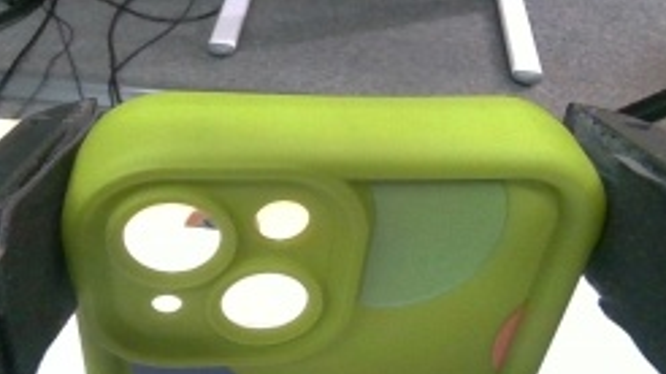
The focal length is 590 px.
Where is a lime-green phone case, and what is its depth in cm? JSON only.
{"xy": [328, 247], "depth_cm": 7.8}
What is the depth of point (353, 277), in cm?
8.0
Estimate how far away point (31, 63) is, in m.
1.48
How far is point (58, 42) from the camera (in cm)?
154.7
